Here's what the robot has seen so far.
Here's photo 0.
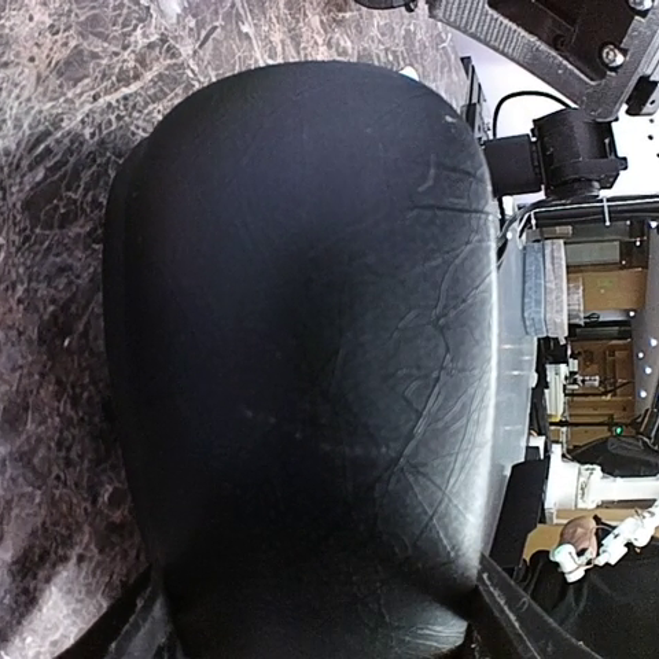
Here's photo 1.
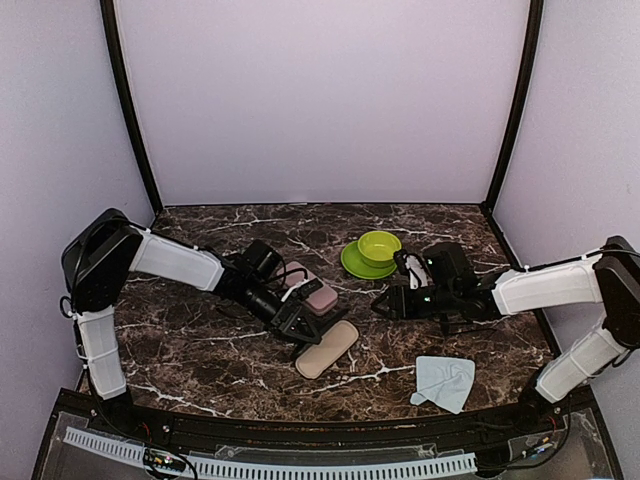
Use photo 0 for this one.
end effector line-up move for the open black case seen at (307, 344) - 0.003 meters to the left and 0.056 meters up
